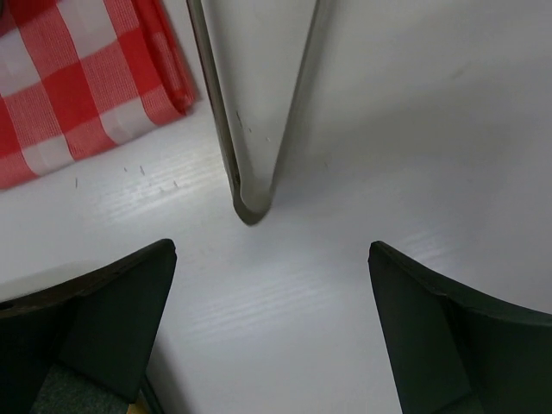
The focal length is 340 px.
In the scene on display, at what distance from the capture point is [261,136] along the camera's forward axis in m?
0.198

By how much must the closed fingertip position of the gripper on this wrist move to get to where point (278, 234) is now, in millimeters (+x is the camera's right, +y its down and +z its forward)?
(2, -1, 62)

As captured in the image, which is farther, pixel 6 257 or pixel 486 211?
pixel 6 257

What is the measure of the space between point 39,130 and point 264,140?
5.29 inches

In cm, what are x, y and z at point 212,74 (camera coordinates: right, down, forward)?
(-4.0, -7.4, 19.2)

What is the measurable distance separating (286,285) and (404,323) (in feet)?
0.397

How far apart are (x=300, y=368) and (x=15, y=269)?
0.213m

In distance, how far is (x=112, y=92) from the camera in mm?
187

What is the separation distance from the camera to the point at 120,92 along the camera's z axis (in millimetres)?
186

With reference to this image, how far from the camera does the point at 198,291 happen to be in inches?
8.92

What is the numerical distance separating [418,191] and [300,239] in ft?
0.247

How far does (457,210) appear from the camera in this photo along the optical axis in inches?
7.74

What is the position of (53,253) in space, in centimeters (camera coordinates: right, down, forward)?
(-15.8, 3.4, 23.1)

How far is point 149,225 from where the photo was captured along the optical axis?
219mm

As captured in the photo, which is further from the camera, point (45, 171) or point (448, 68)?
point (45, 171)

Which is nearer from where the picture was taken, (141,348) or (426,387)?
(426,387)

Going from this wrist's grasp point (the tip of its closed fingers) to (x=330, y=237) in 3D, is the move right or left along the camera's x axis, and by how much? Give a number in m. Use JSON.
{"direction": "right", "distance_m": 0.035}

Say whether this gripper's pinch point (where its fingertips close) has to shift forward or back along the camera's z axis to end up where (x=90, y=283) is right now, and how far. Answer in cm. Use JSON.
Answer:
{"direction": "back", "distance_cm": 5.5}

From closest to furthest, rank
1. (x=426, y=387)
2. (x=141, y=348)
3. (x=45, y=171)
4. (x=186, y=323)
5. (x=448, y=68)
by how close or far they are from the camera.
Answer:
(x=426, y=387)
(x=141, y=348)
(x=448, y=68)
(x=45, y=171)
(x=186, y=323)

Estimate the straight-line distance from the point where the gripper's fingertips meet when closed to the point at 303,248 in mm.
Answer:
66

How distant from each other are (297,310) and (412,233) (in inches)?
3.48

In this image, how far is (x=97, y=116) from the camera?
19.1 centimetres

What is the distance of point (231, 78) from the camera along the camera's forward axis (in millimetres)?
192

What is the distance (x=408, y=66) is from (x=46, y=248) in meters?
0.258

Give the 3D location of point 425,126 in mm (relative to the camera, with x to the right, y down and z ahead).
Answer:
(79, -43, 187)

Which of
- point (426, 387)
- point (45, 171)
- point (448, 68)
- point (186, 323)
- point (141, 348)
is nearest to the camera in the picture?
point (426, 387)

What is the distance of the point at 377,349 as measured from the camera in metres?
0.224
